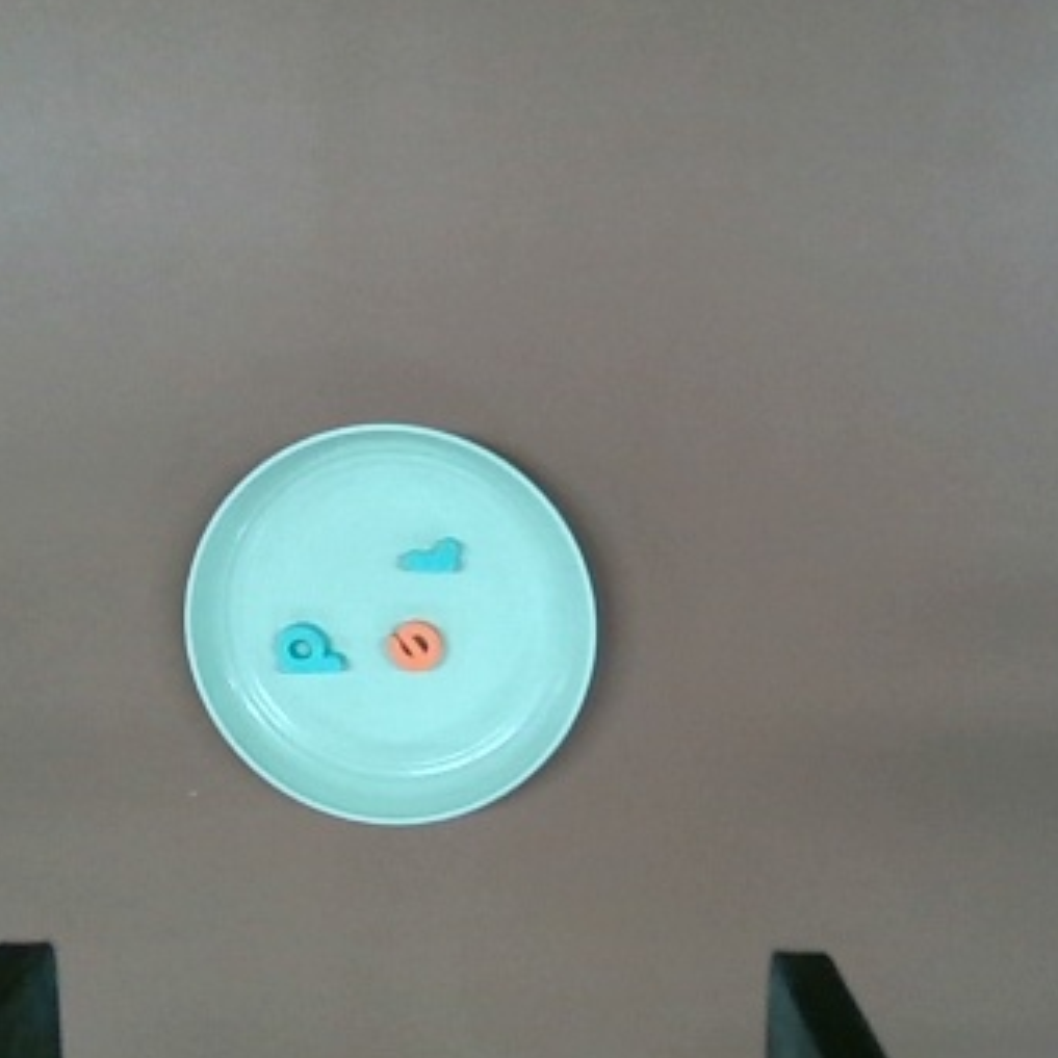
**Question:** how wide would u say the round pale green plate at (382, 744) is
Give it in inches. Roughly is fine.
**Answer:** I'd say 8 inches.

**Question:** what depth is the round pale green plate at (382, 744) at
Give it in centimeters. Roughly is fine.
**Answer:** I'd estimate 61 centimeters.

